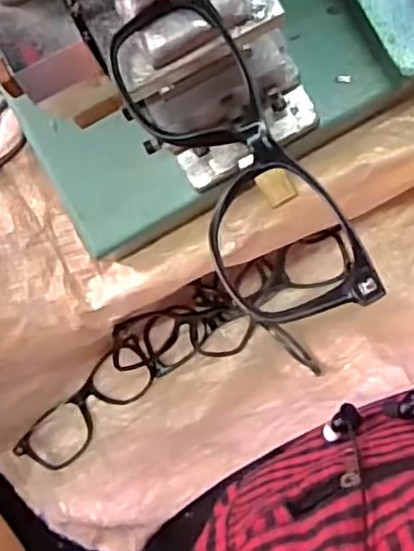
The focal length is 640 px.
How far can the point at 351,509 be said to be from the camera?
30.7 cm

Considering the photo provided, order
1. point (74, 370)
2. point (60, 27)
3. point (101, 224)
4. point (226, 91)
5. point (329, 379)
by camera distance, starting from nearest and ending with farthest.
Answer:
point (60, 27) < point (226, 91) < point (101, 224) < point (329, 379) < point (74, 370)

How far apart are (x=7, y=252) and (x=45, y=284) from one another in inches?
1.23

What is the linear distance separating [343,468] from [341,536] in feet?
0.139

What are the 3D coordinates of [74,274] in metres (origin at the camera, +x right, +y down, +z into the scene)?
(-0.085, -0.002, 0.431)

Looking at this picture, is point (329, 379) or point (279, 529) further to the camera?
point (329, 379)

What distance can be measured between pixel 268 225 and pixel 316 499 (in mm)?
168

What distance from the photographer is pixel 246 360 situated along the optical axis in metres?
0.551

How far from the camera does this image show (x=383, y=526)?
0.288 m

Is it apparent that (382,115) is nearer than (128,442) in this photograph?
Yes

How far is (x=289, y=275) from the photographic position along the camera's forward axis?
552 millimetres

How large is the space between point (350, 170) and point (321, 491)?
19.5 centimetres

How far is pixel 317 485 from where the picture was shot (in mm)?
333

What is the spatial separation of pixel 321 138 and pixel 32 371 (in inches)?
11.09

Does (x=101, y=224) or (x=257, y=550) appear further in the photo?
(x=101, y=224)

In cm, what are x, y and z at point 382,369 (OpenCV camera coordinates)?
(13.1, 7.0, 47.0)

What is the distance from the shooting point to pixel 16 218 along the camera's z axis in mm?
425

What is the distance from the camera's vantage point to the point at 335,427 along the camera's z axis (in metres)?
0.395

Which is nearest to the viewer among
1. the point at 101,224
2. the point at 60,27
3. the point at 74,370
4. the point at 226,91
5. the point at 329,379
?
the point at 60,27

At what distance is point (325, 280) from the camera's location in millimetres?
542

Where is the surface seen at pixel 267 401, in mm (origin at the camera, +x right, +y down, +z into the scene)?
(49, 100, 516)

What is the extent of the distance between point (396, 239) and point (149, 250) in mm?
212

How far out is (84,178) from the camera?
0.381 m
